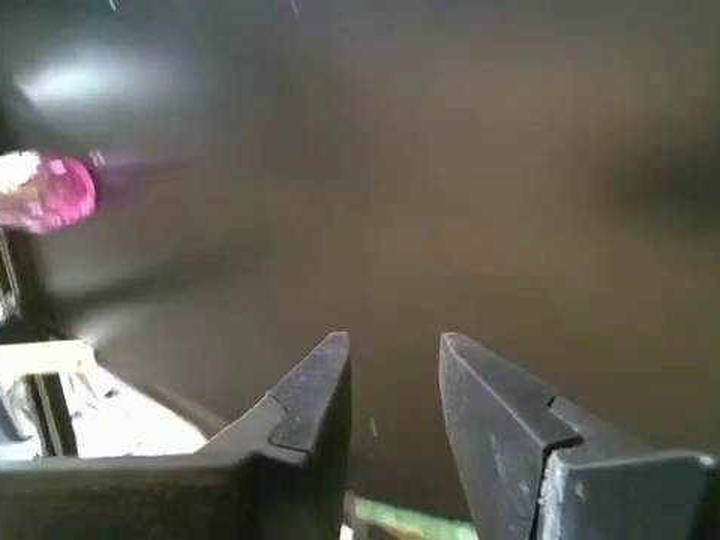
1. Camera-wise, the spot at <674, 104> or the spot at <51, 81>, which is closer?
spot at <674, 104>
2. How far is the spot at <83, 102> from where the picture was taken, in centimetres? Just the number.
38.0
3. Please report the distance between the lens and the spot at <497, 413>. [centimetres] Just the number.
7.4
4. Please determine how far apart the spot at <51, 81> and the spot at <83, 102> are. [centimetres] Just the number.
4.8
5. From the camera, how far is the spot at <291, 24>, in centimetres? Just the number.
24.2
